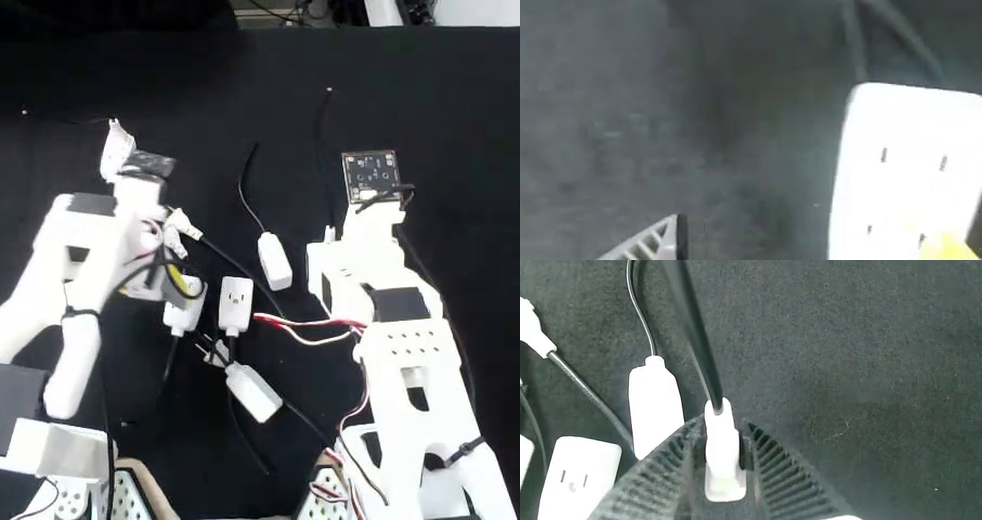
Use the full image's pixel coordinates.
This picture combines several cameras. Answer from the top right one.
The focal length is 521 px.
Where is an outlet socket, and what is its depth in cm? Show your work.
Position in the image: (905, 181)
Edge pixels: (835, 180), (978, 201)
Apparent size = √((978 − 835)² + (201 − 180)²) = 145 px
True size ≈ 3.2 cm
Depth = focal length × true size / apparent size = 521 × 3.2 / 145 = 11.5 cm
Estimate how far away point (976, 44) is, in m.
0.13
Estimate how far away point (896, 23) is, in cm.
12.4
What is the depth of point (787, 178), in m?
0.14
